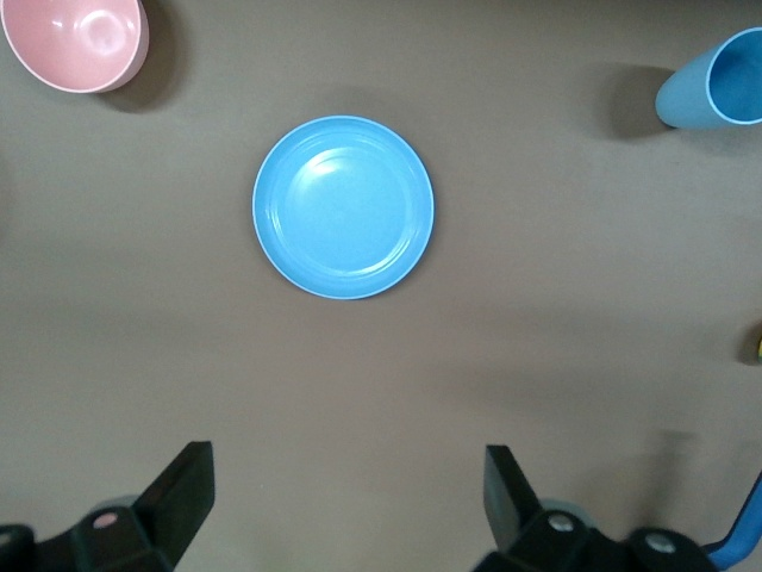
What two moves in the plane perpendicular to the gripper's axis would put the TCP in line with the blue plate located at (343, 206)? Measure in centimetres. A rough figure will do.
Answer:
left 3; up 11
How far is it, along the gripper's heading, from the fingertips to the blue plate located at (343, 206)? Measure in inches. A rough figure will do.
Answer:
14
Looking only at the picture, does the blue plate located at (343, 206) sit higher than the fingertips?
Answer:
yes
